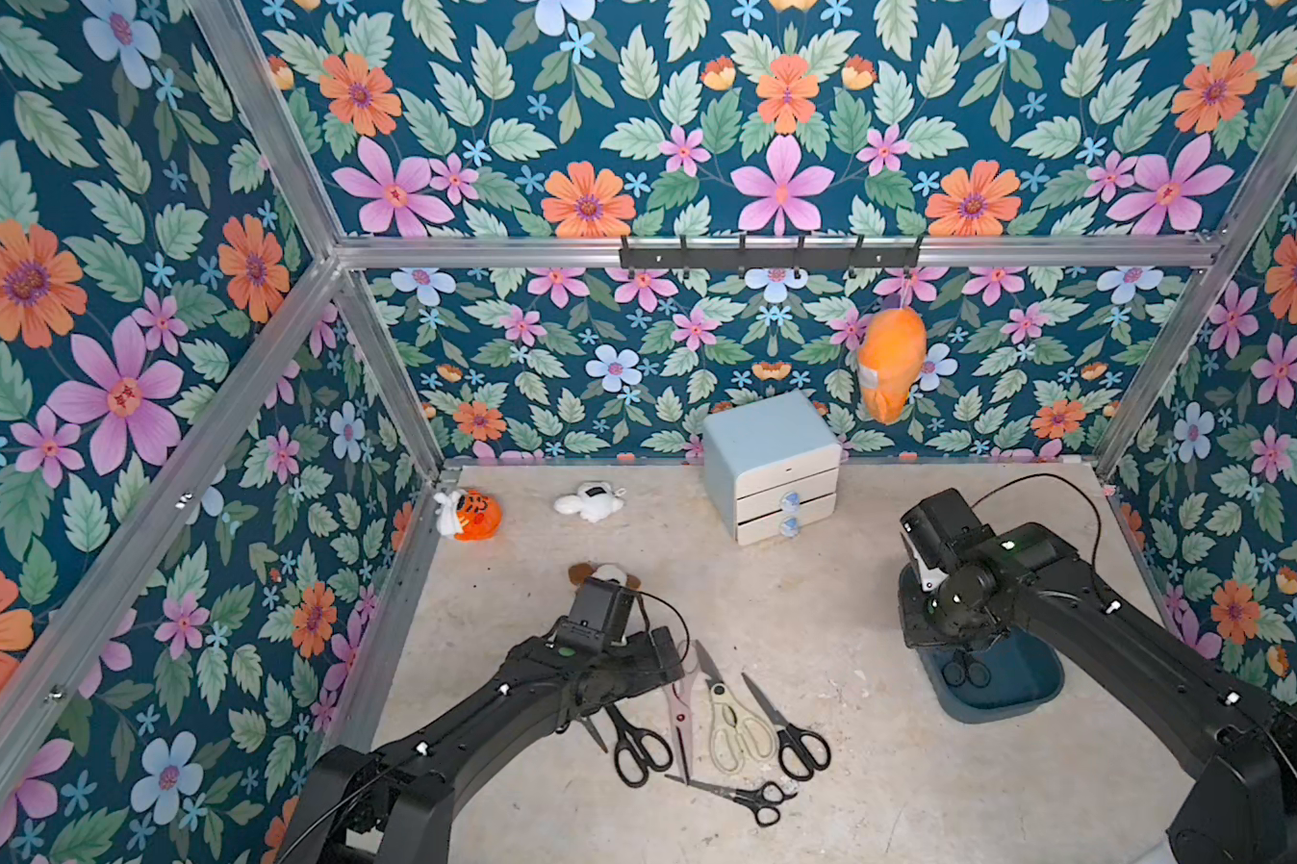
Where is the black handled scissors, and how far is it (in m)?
(802, 753), 0.901 m
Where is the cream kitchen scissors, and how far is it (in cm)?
(736, 729), 91.6 cm
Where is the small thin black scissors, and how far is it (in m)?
(765, 800), 0.860 m
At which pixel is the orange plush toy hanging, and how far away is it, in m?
(894, 352), 0.983 m
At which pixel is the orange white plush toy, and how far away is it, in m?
(467, 515), 1.082 m
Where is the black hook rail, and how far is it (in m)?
(683, 258), 0.936 m
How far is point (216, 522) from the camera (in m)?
0.783
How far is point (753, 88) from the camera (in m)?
0.810
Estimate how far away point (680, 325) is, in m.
1.061
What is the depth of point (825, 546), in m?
1.128
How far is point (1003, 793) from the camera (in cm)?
87.5
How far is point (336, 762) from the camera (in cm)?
45.5
